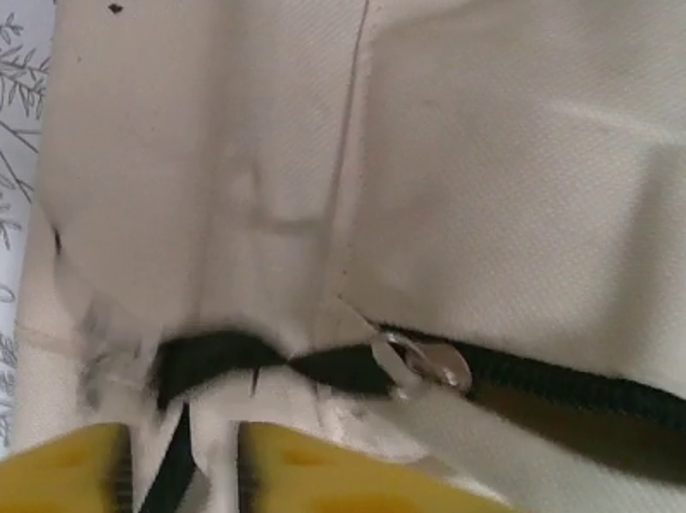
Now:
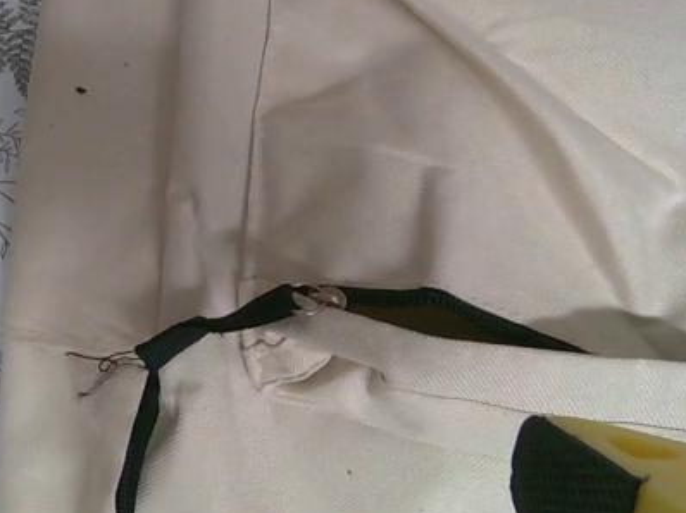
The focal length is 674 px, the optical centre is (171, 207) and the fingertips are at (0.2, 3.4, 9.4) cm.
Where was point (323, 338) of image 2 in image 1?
[428, 438]
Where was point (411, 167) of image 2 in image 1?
[624, 145]
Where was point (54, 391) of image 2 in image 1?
[70, 413]
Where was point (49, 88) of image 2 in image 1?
[77, 7]
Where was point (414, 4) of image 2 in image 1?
out of view
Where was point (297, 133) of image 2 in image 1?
[424, 71]
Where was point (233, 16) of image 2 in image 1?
out of view
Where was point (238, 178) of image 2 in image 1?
[326, 139]
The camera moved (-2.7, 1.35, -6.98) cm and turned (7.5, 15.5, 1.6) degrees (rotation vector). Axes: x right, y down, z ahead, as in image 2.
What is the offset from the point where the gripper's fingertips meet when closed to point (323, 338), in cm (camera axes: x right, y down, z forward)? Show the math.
In image 1: (428, 438)
Lens distortion: small
Without the rotation = (428, 438) rotated by (-7.5, -15.5, -1.6) degrees = (249, 518)
Disparity in y = 518 - 338 = 180 px
Pixels from centre = 518 - 207 = 311 px
Depth = (focal length * move down - pixels from centre * move ahead) / disparity = (674 * 1.35 - 311 * (-6.98)) / 180 = (909.9 - (-2170.78)) / 180 = 3080.68 / 180 = 17.1 cm
Right of the camera = (x - centre x) * depth / focal length = (323 - 171) * 17.1 / 674 = 3.9 cm
Down from the camera = (y - centre y) * depth / focal length = (338 - 207) * 17.1 / 674 = 3.3 cm
Offset = (right, down, depth) - fingertips = (3.9, 3.3, 17.1) - (0.2, 3.4, 9.4) = (3.7, -0.1, 7.7) cm
Between the fingers? no
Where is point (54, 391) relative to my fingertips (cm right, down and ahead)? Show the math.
In image 1: (70, 413)
Lens distortion: small
Without the rotation = (70, 413) rotated by (-7.5, -15.5, -1.6) degrees = (-133, 543)
Disparity in x = -133 - 54 = -187 px
Pixels from centre = -133 - 171 = -304 px
Depth = (focal length * move right - pixels from centre * move ahead) / disparity = (674 * (-2.7) - (-304) * (-6.98)) / (-187) = (-1819.8 - 2121.92) / (-187) = -3941.72 / (-187) = 21.1 cm
Right of the camera = (x - centre x) * depth / focal length = (54 - 171) * 21.1 / 674 = -3.7 cm
Down from the camera = (y - centre y) * depth / focal length = (391 - 207) * 21.1 / 674 = 5.8 cm
Offset = (right, down, depth) - fingertips = (-3.7, 5.8, 21.1) - (0.2, 3.4, 9.4) = (-3.9, 2.4, 11.7) cm
Between the fingers? no
